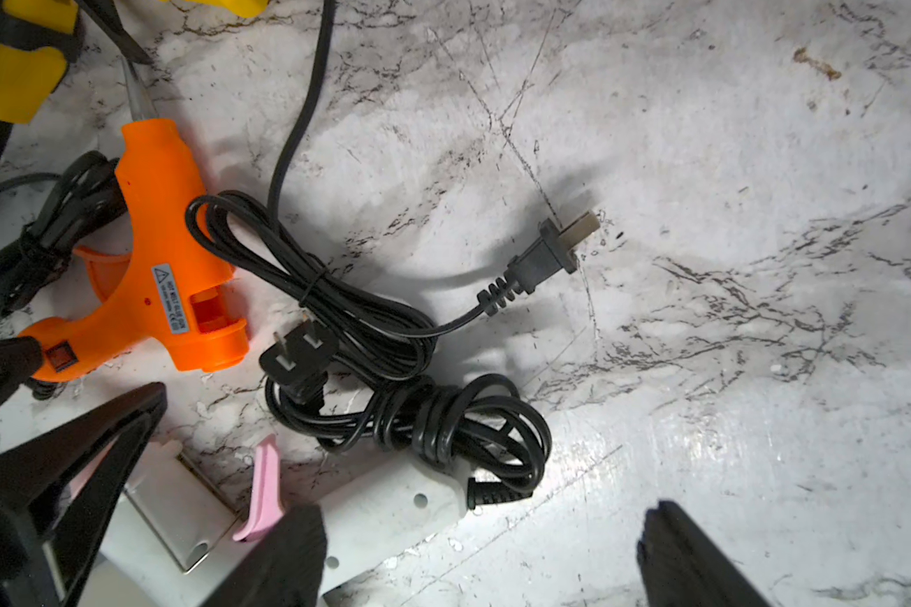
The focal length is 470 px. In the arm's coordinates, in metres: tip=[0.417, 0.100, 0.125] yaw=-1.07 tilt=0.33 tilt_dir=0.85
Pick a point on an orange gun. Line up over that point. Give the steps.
Orange gun: pixel (158, 288)
Going straight down, the gripper lands at: (516, 350)
Gap right in the image ~ -0.148 m
Gap up in the image ~ 0.025 m
Image right, in the arm's axes = (cos(yaw), sin(yaw)) = (cos(-1.07), sin(-1.07)) = (0.480, -0.877)
Image up, in the arm's axes = (-sin(yaw), cos(yaw)) = (0.877, 0.480)
Move = gap right * image right + gap up * image up = -0.148 * (0.480, -0.877) + 0.025 * (0.877, 0.480) = (-0.049, 0.142) m
New position = tip + move = (0.417, 0.100) + (-0.049, 0.142) = (0.368, 0.242) m
Length of the move = sqrt((-0.049)**2 + 0.142**2) = 0.150 m
Already lined up (within 0.02 m)? 0.150 >= 0.02, so no
